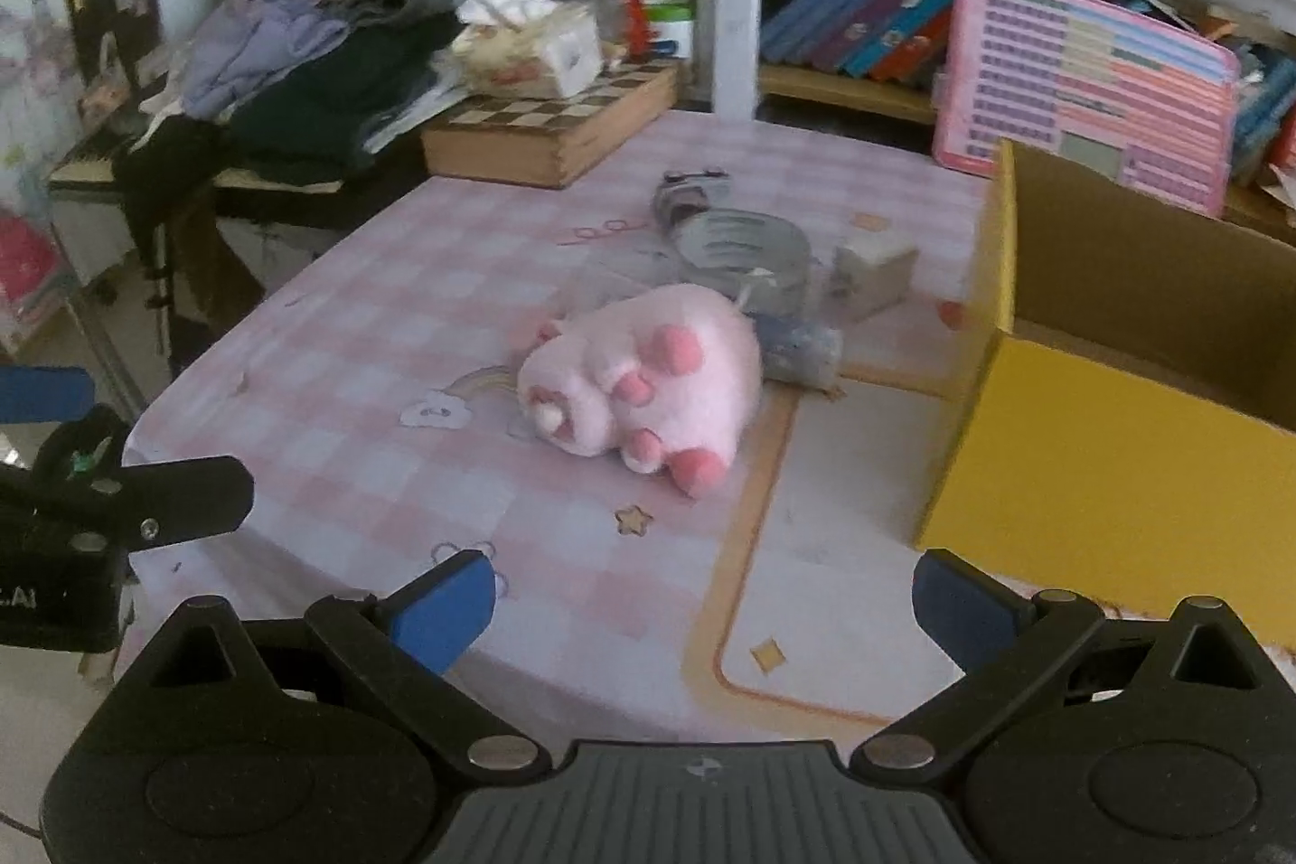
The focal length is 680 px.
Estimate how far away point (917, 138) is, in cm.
69.4
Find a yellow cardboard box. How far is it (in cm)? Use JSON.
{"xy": [1176, 411], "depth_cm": 18.3}
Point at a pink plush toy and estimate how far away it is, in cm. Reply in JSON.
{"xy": [659, 375], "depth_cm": 27.3}
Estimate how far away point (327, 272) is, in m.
0.443
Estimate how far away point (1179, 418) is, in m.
0.184
